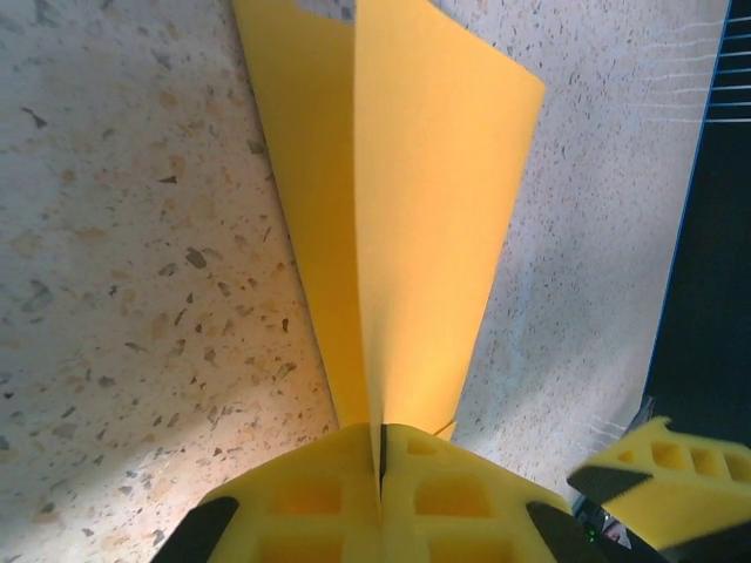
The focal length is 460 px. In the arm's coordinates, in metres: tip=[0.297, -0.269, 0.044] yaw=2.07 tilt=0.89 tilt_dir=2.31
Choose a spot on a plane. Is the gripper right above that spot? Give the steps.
Plane: at (411, 199)
Spot straight below the gripper: (276, 392)
Offset right in the picture ≈ 0.049 m
Offset up in the picture ≈ 0.045 m
Picture right, in the arm's axes = (cos(yaw), sin(yaw)) = (cos(2.07), sin(2.07)) = (-0.479, 0.878)
Picture up, in the arm's axes = (-sin(yaw), cos(yaw)) = (-0.878, -0.479)
Move = offset right * picture right + offset up * picture up = 0.049 * (-0.479, 0.878) + 0.045 * (-0.878, -0.479) = (-0.063, 0.021) m
Target = tip + move = (0.297, -0.269) + (-0.063, 0.021) = (0.234, -0.248) m
Length of the move = sqrt((-0.063)^2 + 0.021^2) = 0.066 m
Lined up (within 0.02 m)? 0.066 >= 0.02, so no
